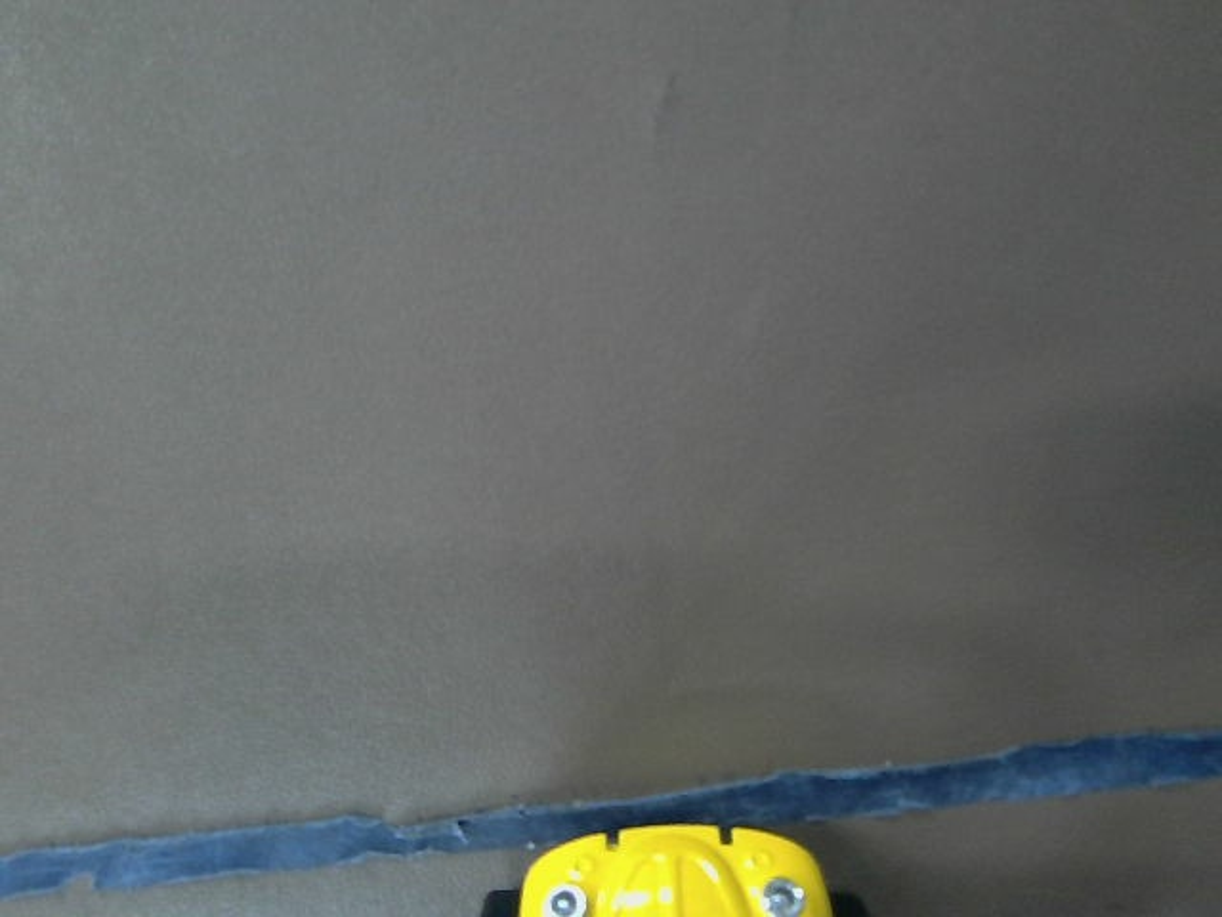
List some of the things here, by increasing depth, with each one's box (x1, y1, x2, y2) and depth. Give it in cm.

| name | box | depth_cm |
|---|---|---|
| yellow toy car | [483, 825, 865, 917] | 13.1 |
| blue tape strip | [0, 732, 1222, 898] | 13.9 |

